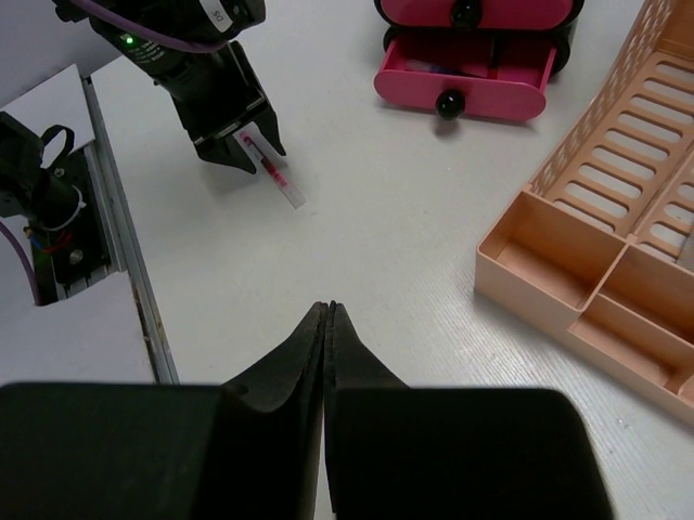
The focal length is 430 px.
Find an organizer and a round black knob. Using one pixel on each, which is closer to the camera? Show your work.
Organizer: at (579, 255), depth: about 33.9 cm
Round black knob: at (451, 102), depth: about 42.7 cm
Depths: 33.9 < 42.7
Closer: organizer
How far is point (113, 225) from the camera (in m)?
0.54
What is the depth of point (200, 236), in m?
0.50
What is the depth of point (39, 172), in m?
0.48
